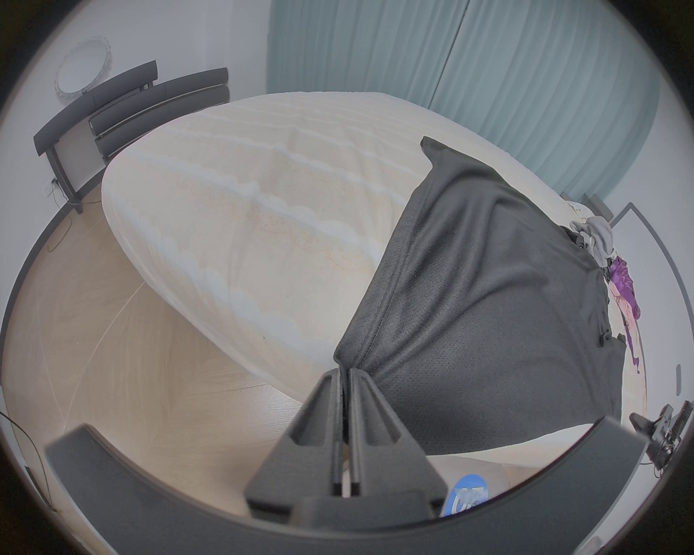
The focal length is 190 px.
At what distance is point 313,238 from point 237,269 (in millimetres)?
53

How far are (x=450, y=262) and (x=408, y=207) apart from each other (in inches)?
2.49

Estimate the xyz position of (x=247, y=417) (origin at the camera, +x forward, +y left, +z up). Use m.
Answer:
(0.357, 0.241, -0.342)

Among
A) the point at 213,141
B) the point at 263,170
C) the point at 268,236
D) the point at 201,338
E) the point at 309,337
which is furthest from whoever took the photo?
the point at 201,338

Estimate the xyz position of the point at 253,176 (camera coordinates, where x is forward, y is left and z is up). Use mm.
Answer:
(147, 84, 92)

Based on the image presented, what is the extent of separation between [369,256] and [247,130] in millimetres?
267

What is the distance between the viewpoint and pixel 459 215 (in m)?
0.159

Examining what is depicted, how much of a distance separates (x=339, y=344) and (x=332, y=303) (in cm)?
2.3

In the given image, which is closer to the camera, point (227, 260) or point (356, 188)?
point (227, 260)

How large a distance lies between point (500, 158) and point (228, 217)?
2.901ft

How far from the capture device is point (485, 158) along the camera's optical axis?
387 mm

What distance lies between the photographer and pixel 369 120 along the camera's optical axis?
0.321 metres

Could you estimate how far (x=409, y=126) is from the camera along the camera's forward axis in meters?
0.364

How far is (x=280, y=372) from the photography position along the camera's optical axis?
0.112 metres

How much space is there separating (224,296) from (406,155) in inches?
11.03

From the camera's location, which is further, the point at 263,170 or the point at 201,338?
the point at 201,338

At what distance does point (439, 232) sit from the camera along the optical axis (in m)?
0.140

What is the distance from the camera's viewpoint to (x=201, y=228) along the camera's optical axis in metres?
0.113

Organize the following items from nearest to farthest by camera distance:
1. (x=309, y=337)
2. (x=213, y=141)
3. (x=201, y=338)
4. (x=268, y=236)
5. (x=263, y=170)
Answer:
(x=309, y=337), (x=268, y=236), (x=263, y=170), (x=213, y=141), (x=201, y=338)

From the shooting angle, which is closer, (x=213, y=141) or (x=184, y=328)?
(x=213, y=141)

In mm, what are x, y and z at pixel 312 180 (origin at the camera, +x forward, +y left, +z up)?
(158, 31, 88)

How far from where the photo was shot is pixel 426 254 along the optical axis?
0.128m

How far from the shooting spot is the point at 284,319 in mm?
98
